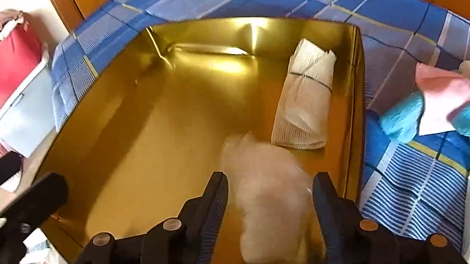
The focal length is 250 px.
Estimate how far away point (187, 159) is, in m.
0.21
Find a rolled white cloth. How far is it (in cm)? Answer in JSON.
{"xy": [305, 97], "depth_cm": 19.6}
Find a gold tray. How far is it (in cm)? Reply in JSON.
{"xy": [108, 121], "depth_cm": 25.4}
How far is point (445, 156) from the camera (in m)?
0.17
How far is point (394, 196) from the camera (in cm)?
15.8
